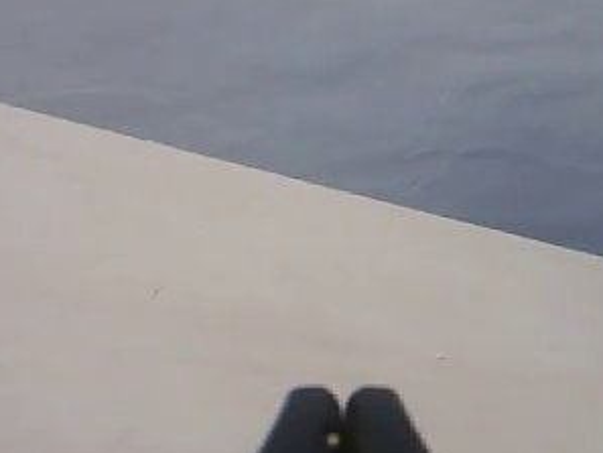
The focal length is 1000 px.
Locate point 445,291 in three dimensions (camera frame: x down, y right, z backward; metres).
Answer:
(0.043, 0.095, -0.657)

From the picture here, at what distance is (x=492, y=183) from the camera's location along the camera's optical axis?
3.017ft

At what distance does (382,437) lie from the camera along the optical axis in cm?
10.2

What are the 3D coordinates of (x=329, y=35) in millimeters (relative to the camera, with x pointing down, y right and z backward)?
(-156, 23, -808)

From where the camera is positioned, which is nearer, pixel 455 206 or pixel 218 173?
pixel 218 173

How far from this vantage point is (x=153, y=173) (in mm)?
632

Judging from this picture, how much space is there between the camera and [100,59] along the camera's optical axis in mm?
777

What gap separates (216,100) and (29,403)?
41.6cm

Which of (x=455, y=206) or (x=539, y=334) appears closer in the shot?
(x=539, y=334)

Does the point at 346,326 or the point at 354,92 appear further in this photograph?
the point at 354,92

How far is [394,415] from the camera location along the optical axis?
0.107m

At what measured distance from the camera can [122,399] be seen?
1.541 ft

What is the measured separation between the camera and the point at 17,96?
777 millimetres

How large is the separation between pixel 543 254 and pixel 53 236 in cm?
38.1

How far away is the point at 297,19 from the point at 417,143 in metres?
0.165

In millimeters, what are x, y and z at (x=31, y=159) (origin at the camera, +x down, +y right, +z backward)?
(-40, -158, -593)

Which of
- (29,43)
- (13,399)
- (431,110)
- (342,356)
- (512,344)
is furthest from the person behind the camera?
(431,110)

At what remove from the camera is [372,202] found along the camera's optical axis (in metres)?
0.716

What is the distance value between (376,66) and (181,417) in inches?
17.21

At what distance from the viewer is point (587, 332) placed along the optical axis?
27.05 inches

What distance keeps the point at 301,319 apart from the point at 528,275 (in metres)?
0.225

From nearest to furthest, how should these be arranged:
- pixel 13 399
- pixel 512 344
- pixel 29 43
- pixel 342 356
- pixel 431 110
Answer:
pixel 13 399 < pixel 342 356 < pixel 512 344 < pixel 29 43 < pixel 431 110

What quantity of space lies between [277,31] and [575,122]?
29.2 cm
